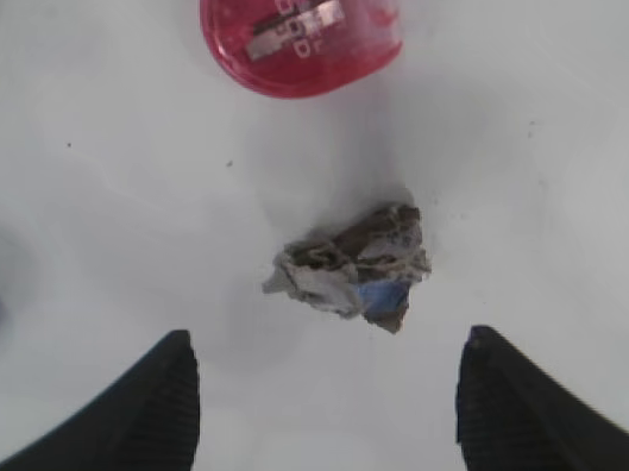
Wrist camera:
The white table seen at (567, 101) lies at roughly 148 millimetres from the camera.
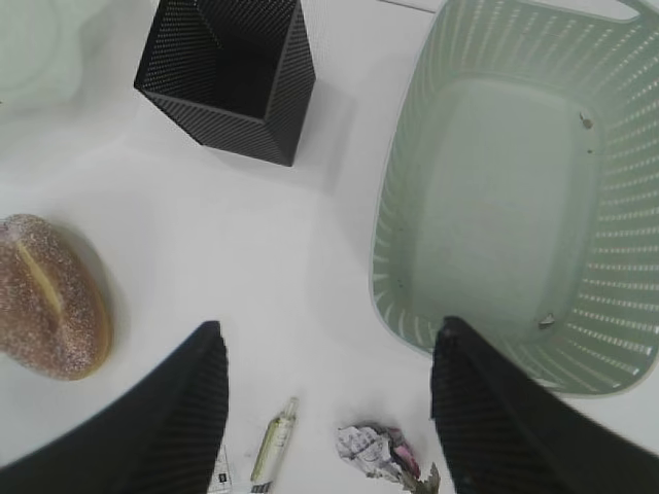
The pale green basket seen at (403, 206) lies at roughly 350 millimetres from the camera.
